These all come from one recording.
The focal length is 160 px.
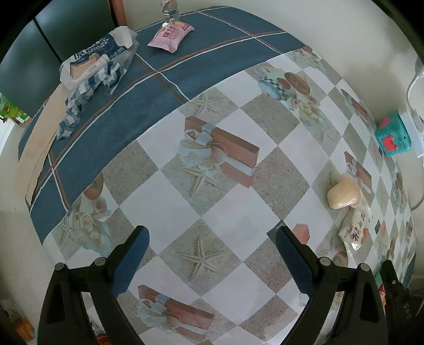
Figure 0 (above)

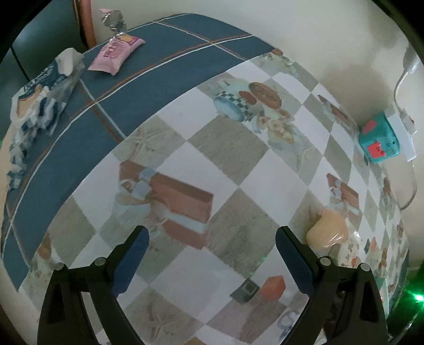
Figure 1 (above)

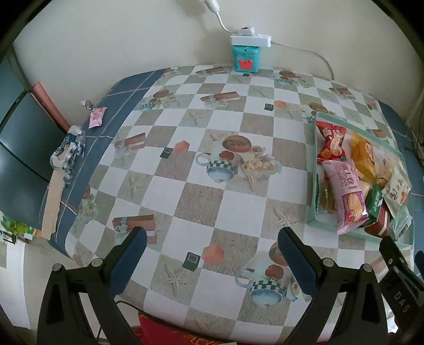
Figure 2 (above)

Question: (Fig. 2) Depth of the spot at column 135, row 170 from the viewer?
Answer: 295 mm

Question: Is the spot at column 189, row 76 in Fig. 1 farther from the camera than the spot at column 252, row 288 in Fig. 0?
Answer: Yep

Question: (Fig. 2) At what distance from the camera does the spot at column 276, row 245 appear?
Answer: 200 mm

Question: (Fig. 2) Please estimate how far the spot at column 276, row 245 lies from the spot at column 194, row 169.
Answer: 176 mm

